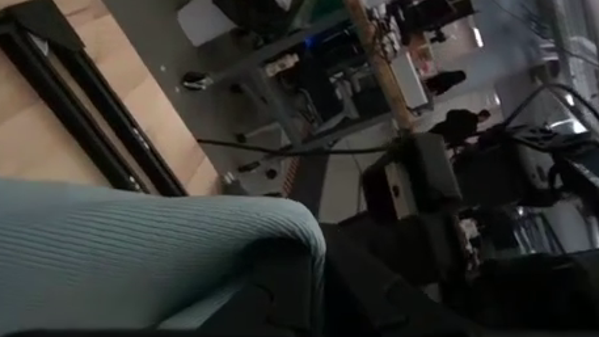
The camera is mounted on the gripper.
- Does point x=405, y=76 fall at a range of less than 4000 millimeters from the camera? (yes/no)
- Yes
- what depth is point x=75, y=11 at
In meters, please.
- 0.479 meters
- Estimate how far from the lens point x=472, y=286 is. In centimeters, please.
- 19.7 centimeters
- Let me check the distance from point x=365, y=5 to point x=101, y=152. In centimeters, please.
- 182.2 centimeters
